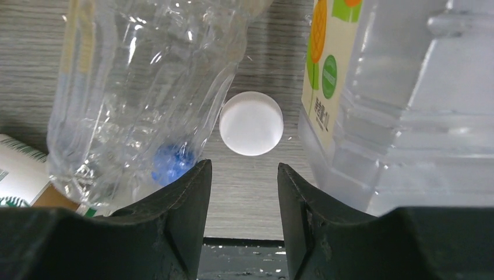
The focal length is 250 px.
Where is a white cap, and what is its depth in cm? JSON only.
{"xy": [251, 116], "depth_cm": 14.8}
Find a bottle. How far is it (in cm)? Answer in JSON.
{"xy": [153, 52], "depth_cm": 14.0}
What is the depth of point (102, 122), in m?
0.160
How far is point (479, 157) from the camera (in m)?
0.085
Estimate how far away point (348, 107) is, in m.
0.088
